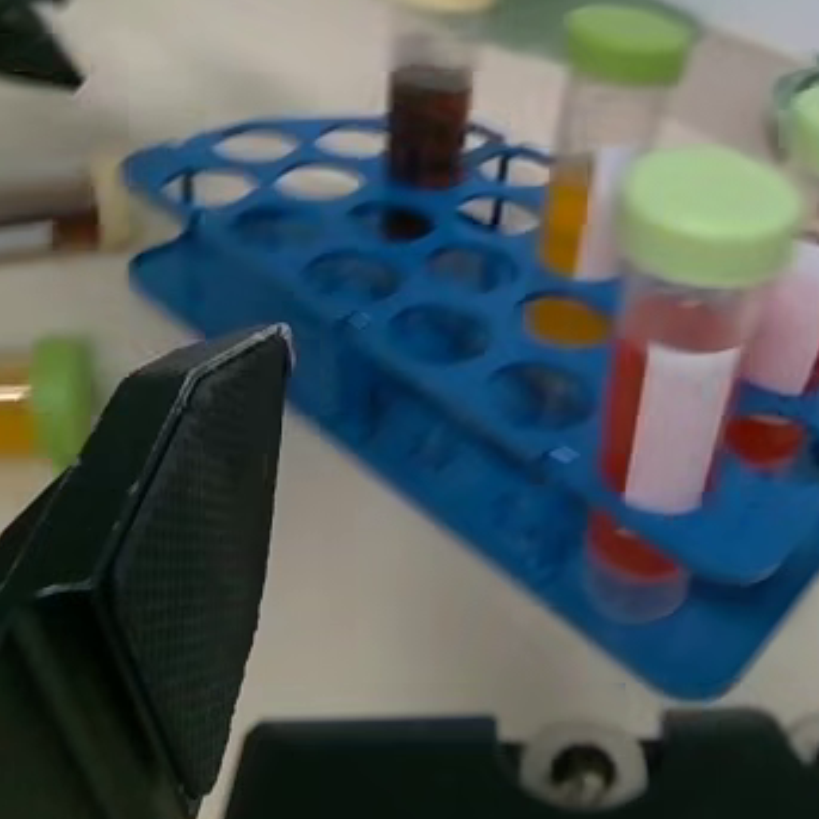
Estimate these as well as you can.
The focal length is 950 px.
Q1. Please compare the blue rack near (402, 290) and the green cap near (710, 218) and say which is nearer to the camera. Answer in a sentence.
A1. Of the blue rack near (402, 290) and the green cap near (710, 218), the lower depth value goes to the green cap.

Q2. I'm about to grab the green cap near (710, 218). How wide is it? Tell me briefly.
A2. Edge to edge, the green cap near (710, 218) spans 32 millimetres.

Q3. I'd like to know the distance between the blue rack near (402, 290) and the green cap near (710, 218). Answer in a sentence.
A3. The estimated distance from the green cap near (710, 218) to the blue rack near (402, 290) is 115 millimetres.

